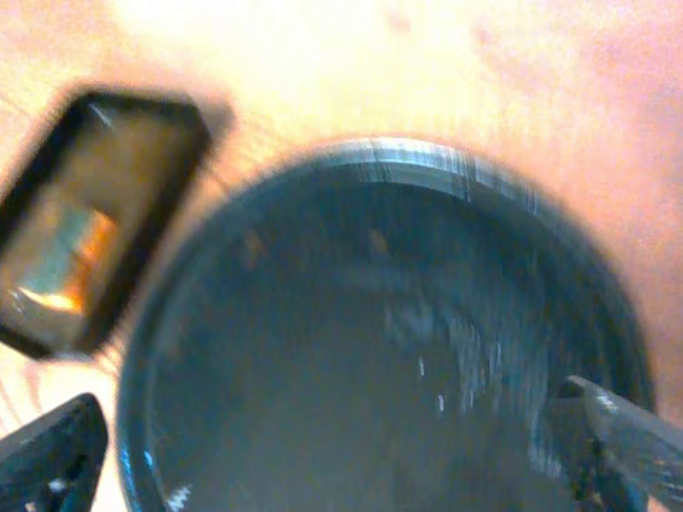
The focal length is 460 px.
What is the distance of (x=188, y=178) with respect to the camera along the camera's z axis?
0.432 m

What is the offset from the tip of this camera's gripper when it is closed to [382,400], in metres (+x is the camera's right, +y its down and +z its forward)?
(0.033, 0.065, 0.225)

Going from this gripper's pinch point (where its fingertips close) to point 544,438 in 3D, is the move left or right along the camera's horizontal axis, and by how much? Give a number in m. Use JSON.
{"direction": "right", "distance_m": 0.129}

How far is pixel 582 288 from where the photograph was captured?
12.34 inches

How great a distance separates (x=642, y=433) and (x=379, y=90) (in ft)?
1.336

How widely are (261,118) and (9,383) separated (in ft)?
1.125

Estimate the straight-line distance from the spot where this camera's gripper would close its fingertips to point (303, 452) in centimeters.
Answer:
24.5

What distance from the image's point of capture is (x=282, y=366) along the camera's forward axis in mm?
346

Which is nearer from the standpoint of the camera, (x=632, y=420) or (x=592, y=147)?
(x=632, y=420)

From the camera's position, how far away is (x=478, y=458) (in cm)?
29.2

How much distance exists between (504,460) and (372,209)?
0.660 ft

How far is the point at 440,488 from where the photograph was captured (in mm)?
290

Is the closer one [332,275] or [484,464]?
[484,464]

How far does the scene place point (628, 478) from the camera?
7.8 cm

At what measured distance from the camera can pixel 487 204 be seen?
0.351m

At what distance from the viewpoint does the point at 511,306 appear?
32.4 cm

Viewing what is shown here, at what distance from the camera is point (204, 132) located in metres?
0.443

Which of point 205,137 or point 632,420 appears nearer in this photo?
point 632,420

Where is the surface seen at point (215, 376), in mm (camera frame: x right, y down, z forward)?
(-98, 94, 354)

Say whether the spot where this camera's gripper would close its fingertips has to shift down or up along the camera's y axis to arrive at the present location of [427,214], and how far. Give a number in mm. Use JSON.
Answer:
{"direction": "up", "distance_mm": 67}

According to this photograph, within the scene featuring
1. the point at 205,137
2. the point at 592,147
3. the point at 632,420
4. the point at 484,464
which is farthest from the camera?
the point at 205,137

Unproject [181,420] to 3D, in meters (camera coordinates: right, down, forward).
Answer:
(-0.123, 0.125, 0.345)

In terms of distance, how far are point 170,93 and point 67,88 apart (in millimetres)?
166

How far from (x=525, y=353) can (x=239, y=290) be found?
220 mm

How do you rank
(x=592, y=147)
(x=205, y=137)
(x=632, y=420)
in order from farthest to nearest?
1. (x=205, y=137)
2. (x=592, y=147)
3. (x=632, y=420)

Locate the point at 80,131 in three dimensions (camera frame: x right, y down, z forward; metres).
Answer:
(-0.291, -0.139, 0.495)

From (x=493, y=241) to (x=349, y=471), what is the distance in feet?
0.623
